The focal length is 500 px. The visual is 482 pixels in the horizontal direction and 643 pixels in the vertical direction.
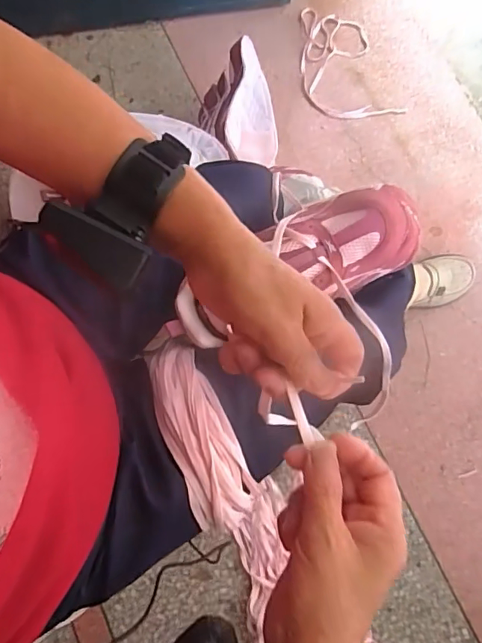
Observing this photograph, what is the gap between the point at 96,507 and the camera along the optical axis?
1.335 feet

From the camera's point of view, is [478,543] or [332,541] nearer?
[332,541]

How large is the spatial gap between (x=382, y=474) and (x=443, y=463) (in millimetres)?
700

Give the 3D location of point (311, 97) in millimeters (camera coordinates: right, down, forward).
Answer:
(148, -473, 1009)

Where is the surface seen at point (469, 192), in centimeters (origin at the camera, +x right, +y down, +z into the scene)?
(45.9, -26.5, 99.9)

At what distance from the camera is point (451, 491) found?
3.012 ft

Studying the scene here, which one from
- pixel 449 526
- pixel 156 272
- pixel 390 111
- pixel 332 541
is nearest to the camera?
pixel 332 541

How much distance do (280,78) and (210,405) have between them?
79.1 centimetres

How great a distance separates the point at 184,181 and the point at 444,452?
0.818 metres

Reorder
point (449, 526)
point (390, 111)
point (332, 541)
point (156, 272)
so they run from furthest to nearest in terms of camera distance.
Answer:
point (390, 111) → point (449, 526) → point (156, 272) → point (332, 541)

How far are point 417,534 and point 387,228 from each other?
0.637m

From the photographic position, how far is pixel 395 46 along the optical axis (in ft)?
3.438

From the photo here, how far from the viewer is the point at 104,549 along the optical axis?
17.94 inches

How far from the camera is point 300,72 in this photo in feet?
3.329

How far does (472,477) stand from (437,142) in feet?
2.122

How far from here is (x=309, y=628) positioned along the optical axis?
262 mm

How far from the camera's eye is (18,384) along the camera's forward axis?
32.1cm

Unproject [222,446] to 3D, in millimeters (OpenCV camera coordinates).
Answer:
(-18, 111, 466)

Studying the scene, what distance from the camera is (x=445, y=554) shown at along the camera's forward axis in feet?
2.996

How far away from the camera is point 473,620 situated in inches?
35.82

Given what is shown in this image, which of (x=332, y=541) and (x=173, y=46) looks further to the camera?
(x=173, y=46)

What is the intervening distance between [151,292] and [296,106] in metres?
0.668
